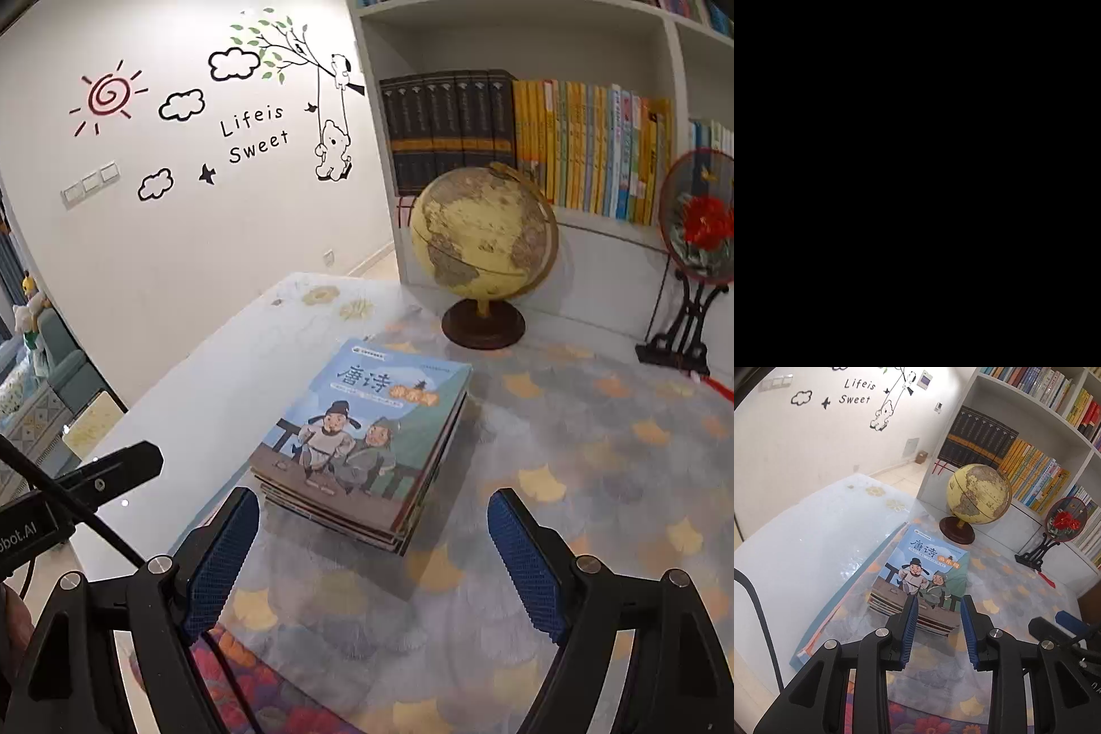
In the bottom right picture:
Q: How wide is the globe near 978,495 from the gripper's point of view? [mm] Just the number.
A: 175
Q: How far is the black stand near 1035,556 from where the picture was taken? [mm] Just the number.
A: 656
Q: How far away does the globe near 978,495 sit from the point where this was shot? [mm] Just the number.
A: 434
